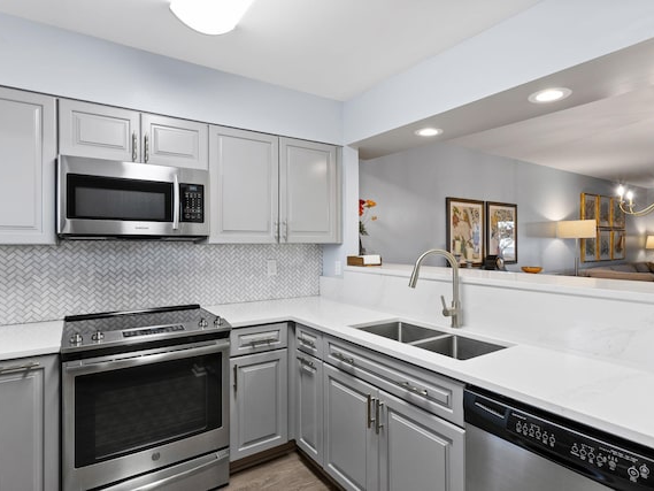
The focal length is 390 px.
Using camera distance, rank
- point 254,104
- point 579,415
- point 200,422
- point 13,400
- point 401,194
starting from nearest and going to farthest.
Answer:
point 579,415 < point 13,400 < point 200,422 < point 254,104 < point 401,194

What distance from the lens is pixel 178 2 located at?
1.68 meters

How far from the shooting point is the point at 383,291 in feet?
8.35

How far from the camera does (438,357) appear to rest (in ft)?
4.97

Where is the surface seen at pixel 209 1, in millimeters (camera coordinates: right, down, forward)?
(-489, -1018, 1653)

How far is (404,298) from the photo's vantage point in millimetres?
2386

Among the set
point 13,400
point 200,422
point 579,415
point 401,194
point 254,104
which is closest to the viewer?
point 579,415

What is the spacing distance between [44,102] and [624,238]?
341 inches

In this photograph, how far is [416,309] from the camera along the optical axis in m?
2.30

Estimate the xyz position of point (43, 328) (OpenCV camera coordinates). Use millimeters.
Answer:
(-1468, 429, 2064)

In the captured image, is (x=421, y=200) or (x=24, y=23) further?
(x=421, y=200)

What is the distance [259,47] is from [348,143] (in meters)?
0.97

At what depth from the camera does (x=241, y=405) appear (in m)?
2.21

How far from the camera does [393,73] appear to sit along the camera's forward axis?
2.40 metres

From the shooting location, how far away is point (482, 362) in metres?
1.45

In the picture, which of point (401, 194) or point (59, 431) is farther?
point (401, 194)

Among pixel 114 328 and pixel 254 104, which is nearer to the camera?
pixel 114 328

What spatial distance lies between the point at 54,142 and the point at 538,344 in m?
2.49

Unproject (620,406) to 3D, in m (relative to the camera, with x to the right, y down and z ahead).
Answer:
(0.81, 0.45, 1.08)

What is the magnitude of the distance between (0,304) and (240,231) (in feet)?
4.29

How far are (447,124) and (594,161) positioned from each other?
13.9 feet

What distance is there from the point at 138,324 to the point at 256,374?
2.30ft

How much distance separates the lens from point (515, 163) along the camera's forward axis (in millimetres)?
5055
